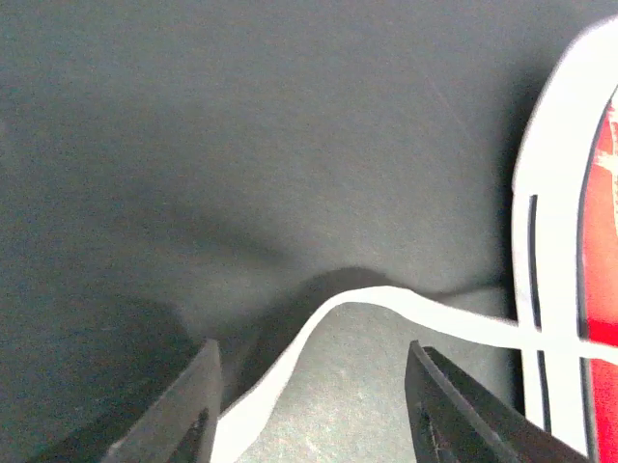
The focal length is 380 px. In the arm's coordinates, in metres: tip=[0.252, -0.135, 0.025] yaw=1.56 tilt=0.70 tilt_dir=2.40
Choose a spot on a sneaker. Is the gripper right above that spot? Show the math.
Sneaker: pixel (565, 182)
Spot straight below the gripper: (281, 348)
Offset right in the picture ≈ 0.104 m
Offset up in the picture ≈ 0.056 m
Picture right, in the arm's axes = (cos(yaw), sin(yaw)) = (cos(1.56), sin(1.56)) = (0.011, 1.000)
Picture up, in the arm's axes = (-sin(yaw), cos(yaw)) = (-1.000, 0.011)
Move = offset right * picture right + offset up * picture up = 0.104 * (0.011, 1.000) + 0.056 * (-1.000, 0.011) = (-0.055, 0.105) m
New position = tip + move = (0.252, -0.135) + (-0.055, 0.105) = (0.197, -0.030) m
Distance to move = sqrt((-0.055)^2 + 0.105^2) = 0.119 m
Lined up (within 0.02 m)? 0.119 >= 0.02, so no
